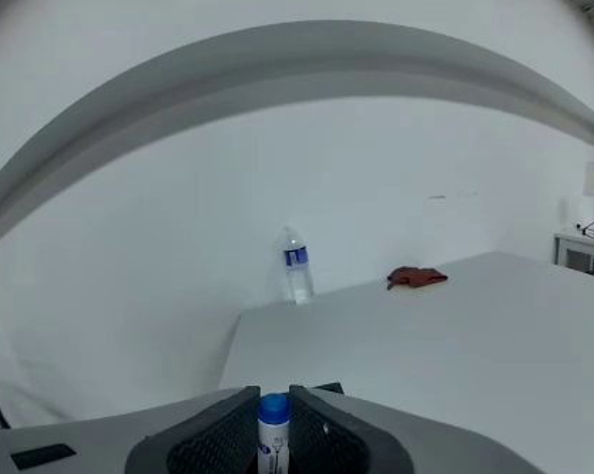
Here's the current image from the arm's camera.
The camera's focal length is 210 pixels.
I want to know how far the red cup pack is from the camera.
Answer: no red cup pack in view
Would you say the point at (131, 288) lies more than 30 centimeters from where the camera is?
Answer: yes
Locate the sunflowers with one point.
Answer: sunflowers not visible
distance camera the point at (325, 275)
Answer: 65.6 centimeters
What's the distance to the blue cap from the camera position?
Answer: 8.1 centimeters
